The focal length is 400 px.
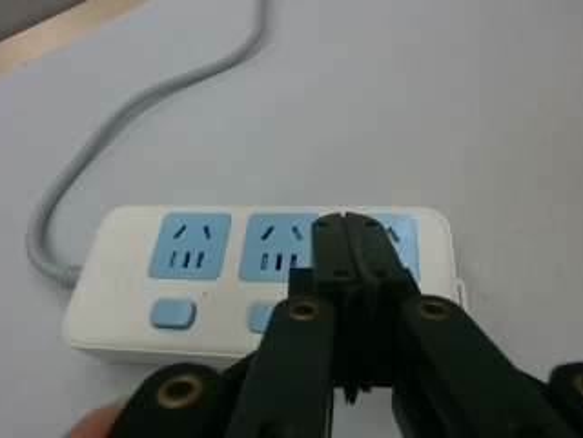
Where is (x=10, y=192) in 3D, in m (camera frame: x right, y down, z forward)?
(-0.182, -0.017, 0.265)

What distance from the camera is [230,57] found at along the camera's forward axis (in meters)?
0.30

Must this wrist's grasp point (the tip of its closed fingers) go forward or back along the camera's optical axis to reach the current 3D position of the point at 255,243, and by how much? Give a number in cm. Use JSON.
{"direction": "forward", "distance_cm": 6.9}

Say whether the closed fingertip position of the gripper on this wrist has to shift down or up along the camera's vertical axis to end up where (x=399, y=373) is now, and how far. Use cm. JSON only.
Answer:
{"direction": "down", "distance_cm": 2.2}

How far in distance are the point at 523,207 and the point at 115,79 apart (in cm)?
30.1

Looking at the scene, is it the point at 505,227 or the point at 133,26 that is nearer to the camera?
the point at 505,227

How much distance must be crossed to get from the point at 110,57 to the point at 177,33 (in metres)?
0.06

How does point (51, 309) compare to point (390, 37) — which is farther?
point (390, 37)

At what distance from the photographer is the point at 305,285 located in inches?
3.53

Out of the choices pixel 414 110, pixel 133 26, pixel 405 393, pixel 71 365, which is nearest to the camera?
pixel 405 393

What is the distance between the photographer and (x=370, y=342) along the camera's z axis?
78 mm

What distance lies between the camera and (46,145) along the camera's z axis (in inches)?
11.22

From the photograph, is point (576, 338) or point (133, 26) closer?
point (576, 338)

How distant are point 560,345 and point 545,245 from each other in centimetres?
4.9

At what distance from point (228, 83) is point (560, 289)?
24.5 cm

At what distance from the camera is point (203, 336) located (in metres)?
0.16

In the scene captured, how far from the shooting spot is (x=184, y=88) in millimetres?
296

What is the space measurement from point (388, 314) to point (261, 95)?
0.23 m

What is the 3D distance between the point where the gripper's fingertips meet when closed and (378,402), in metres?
0.09

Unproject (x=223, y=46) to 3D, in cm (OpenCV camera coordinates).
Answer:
(-5.4, -13.7, 31.8)

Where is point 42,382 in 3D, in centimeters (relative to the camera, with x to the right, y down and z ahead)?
(-11.9, 7.8, 19.4)

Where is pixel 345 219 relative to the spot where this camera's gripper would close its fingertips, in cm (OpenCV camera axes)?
(0.1, -0.7, 0.5)

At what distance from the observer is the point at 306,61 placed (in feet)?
0.96

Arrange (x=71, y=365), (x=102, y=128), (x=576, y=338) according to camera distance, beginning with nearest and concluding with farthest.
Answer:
1. (x=576, y=338)
2. (x=71, y=365)
3. (x=102, y=128)

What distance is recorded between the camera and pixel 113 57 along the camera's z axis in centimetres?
33.1

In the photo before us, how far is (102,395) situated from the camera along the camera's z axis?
187mm

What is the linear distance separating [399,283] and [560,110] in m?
0.23
